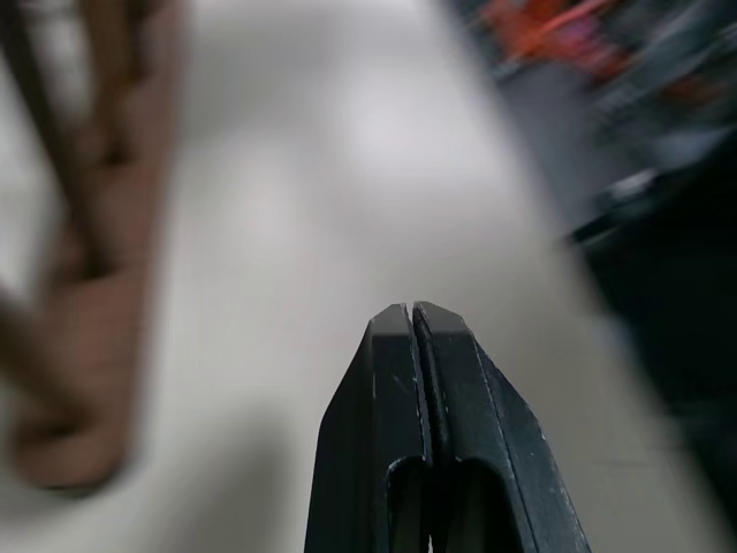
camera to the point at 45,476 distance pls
9.6cm.
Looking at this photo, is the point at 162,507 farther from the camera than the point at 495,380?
yes
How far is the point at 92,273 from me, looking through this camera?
Roughly 11.9cm from the viewpoint.
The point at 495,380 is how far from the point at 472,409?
About 0.8cm apart.
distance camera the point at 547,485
It's 5.9cm away.
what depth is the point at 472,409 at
Close to 6.4cm.
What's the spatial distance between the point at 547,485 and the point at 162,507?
Approximately 8.2cm.
